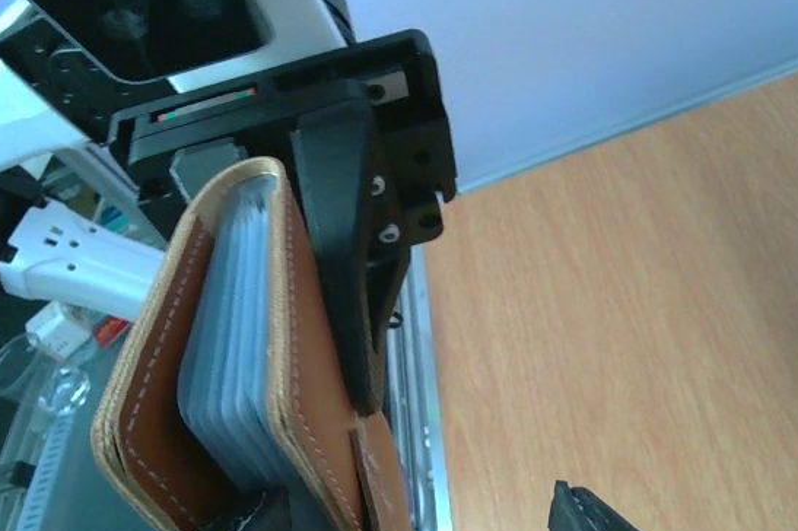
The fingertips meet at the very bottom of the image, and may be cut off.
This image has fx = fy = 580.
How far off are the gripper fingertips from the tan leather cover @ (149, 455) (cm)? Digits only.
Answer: 4.4
